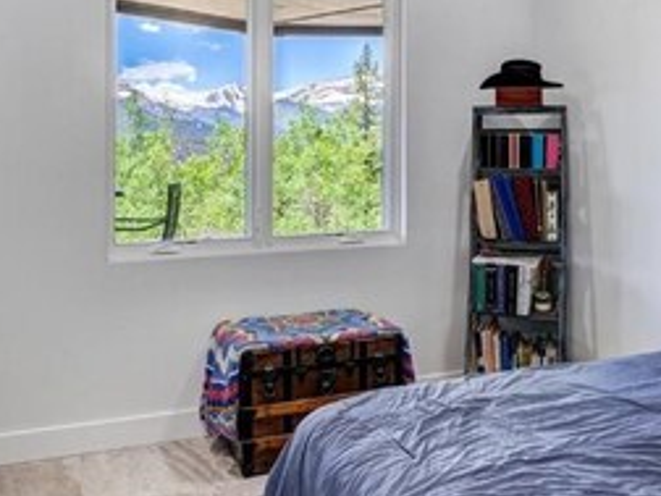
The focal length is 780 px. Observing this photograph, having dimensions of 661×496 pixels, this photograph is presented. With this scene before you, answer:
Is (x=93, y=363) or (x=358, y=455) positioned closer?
(x=358, y=455)

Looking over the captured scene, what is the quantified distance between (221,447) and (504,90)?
2138 mm

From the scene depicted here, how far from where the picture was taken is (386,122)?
4.04m

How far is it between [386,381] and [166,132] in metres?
1.53

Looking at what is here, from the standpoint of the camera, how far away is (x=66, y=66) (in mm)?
3365

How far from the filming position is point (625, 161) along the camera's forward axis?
3.53m

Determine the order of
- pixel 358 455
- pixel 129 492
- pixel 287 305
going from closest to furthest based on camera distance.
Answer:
pixel 358 455
pixel 129 492
pixel 287 305

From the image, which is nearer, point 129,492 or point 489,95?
point 129,492

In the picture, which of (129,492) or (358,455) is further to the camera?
(129,492)

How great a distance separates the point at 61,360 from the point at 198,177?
991mm

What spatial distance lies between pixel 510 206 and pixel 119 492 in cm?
213

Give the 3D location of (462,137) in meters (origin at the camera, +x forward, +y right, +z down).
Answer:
(4.07, 0.71, -0.59)

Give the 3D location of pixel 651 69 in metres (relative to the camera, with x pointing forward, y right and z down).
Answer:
(3.33, 1.43, -0.80)

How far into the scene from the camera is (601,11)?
361 centimetres

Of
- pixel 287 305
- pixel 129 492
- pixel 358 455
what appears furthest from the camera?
pixel 287 305

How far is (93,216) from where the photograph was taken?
3.48m

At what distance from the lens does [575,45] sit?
12.5 feet

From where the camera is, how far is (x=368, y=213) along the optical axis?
4087mm

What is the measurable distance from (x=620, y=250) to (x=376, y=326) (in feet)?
3.93

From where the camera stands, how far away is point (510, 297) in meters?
3.82

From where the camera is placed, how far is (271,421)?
3.37m

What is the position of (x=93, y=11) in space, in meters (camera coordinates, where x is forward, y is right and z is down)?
(3.38, -1.03, -1.04)

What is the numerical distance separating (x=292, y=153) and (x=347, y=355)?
3.46ft
